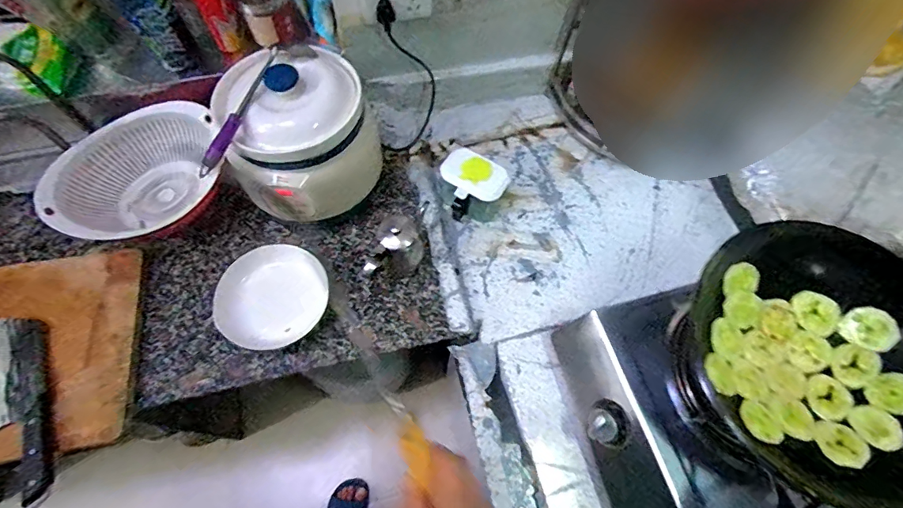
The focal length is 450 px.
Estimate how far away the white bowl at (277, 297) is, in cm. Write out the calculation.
Endpoints: (213, 298), (329, 298)
Real size ≈ 18.4 cm
Size in pixels = 329 - 213 = 116 px
Depth = focal length · real size / size in pixels = 450 · 18.4 / 116 = 71.4 cm
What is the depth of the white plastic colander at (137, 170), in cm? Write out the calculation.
Endpoints: (35, 213), (218, 126)
Real size ≈ 34.0 cm
Size in pixels = √((218 - 35)² + (213 - 126)²) = 203 px
Depth = focal length · real size / size in pixels = 450 · 34.0 / 203 = 75.4 cm
